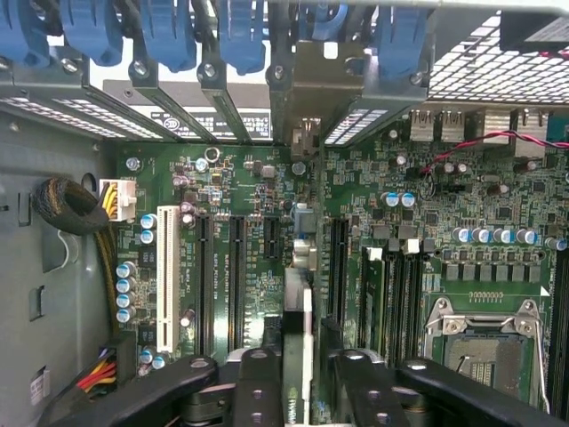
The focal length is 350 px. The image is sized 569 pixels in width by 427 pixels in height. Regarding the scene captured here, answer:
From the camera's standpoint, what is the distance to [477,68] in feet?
0.43

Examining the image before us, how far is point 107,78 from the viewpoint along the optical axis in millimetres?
105

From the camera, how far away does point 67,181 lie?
0.16 meters

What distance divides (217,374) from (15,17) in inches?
4.20

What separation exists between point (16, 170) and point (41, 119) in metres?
0.02

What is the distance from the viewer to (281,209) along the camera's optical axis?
21.4cm

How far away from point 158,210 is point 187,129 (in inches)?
2.07

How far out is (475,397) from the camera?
8.5 cm

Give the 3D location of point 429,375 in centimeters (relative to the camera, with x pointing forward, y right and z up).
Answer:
(9.6, 4.0, -4.4)

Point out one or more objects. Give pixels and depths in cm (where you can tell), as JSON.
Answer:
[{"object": "gpu", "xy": [301, 303]}, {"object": "motherboard", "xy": [241, 178], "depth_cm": 21.3}, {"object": "CPU socket", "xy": [484, 342], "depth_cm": 21.9}]

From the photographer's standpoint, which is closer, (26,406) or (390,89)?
(390,89)

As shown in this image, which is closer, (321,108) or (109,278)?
(321,108)

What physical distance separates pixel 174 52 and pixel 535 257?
235 mm

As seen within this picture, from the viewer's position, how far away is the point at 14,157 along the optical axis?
0.457 ft

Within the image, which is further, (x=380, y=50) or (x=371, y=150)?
(x=371, y=150)

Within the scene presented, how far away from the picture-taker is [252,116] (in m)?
0.14

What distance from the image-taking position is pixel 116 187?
0.19m

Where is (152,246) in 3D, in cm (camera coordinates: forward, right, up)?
(21.1, -7.9, -1.8)
